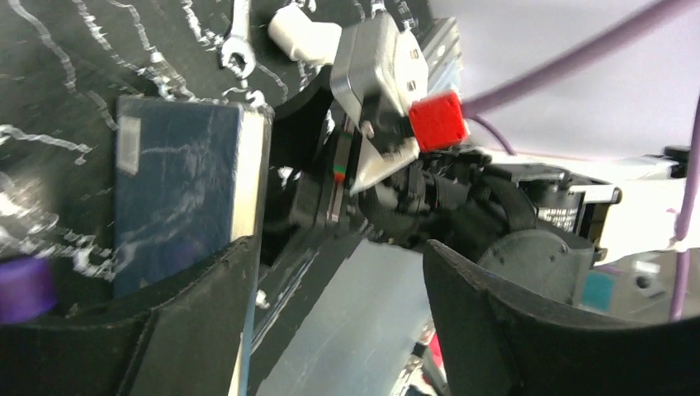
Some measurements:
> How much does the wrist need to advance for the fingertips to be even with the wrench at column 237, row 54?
0.204 meters
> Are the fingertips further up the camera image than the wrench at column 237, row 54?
Nope
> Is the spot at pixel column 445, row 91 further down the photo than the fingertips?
Nope
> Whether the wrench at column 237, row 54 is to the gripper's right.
Nope
